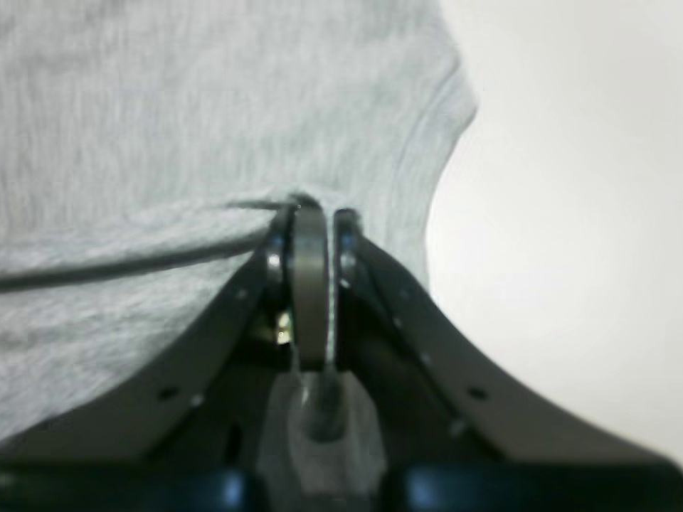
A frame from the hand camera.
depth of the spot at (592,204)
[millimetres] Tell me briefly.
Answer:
The camera is 163 mm from the spot at (592,204).
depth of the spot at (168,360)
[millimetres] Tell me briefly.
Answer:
The camera is 68 mm from the spot at (168,360).
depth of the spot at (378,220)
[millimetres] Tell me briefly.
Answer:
The camera is 158 mm from the spot at (378,220).
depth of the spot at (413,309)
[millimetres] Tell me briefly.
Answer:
The camera is 80 mm from the spot at (413,309).
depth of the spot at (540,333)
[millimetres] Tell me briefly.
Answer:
The camera is 155 mm from the spot at (540,333).
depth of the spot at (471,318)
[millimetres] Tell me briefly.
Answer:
The camera is 157 mm from the spot at (471,318).
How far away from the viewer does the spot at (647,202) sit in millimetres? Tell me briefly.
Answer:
The spot at (647,202) sits about 163 mm away.
